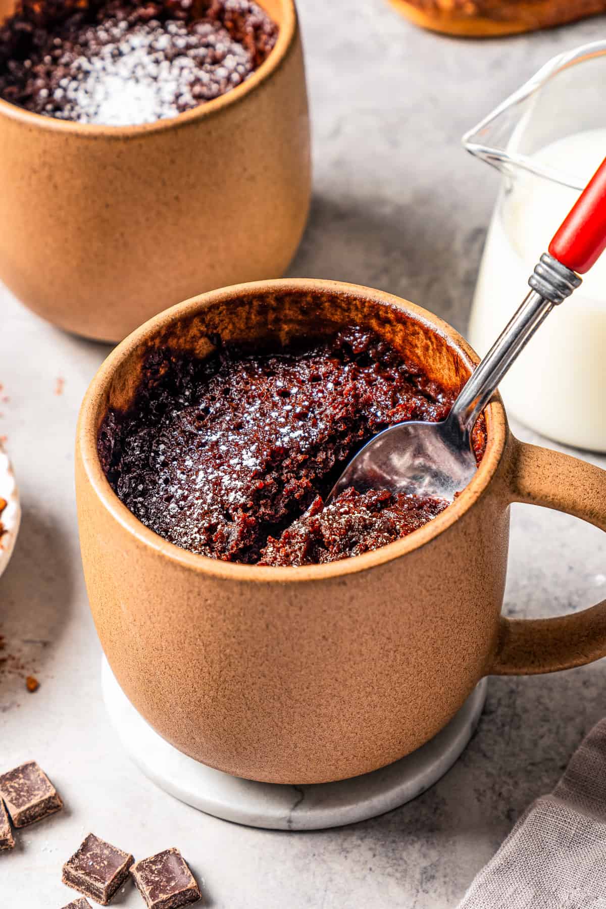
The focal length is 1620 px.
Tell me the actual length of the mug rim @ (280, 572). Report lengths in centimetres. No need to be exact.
9 cm.
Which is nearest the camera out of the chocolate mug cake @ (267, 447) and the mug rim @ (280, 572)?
The mug rim.
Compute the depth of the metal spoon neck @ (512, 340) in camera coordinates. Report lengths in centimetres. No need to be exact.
35 cm.
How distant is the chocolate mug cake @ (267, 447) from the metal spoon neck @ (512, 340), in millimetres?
66 mm.
